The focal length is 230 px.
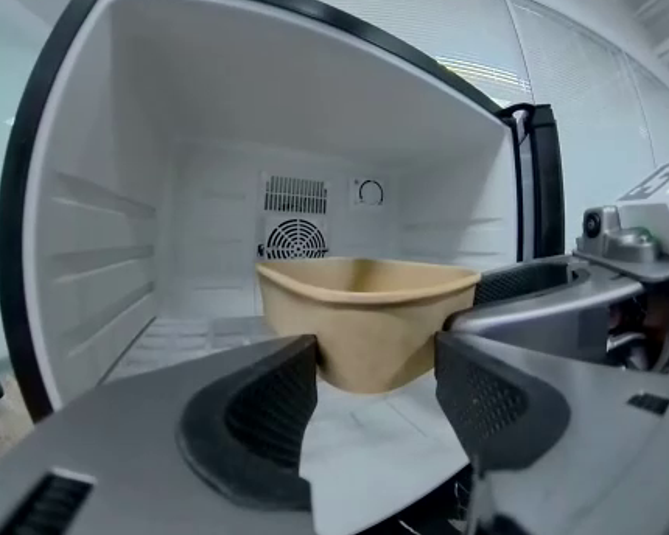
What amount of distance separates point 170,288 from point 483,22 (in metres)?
1.420

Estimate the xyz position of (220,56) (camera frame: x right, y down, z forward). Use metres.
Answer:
(-0.086, -0.139, 0.117)

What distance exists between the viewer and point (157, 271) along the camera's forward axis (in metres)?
0.252

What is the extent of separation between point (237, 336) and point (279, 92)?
27.8 centimetres

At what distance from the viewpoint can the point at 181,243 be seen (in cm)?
27.0

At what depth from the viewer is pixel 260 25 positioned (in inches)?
3.79

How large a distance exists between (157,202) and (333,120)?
0.704 ft

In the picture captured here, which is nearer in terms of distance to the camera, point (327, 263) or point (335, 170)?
point (327, 263)

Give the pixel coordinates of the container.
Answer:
[367, 294]

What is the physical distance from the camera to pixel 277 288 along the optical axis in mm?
114

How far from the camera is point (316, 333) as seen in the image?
99mm

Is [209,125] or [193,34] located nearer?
[193,34]

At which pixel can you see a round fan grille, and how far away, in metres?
(293, 238), 0.315 metres

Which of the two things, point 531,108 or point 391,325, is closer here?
point 391,325

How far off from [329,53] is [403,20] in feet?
3.292

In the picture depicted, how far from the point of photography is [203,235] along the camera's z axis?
28.1 cm

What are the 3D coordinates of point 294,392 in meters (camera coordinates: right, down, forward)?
(-0.015, 0.045, 0.082)

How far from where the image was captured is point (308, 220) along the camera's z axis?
0.330 metres

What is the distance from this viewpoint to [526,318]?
0.084 meters
